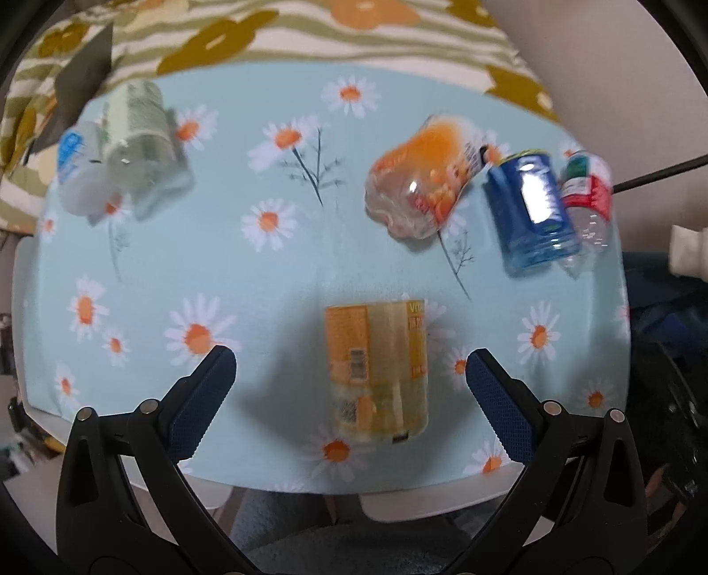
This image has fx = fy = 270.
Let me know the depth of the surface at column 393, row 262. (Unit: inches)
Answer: Approximately 7.8 in
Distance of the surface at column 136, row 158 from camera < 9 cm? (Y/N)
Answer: N
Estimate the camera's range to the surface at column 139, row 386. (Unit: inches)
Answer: Approximately 6.2 in
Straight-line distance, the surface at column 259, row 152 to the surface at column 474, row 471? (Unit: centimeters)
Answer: Approximately 33.2 cm
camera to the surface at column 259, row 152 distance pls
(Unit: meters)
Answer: Approximately 0.197 m
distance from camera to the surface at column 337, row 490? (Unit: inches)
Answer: Approximately 6.5 in
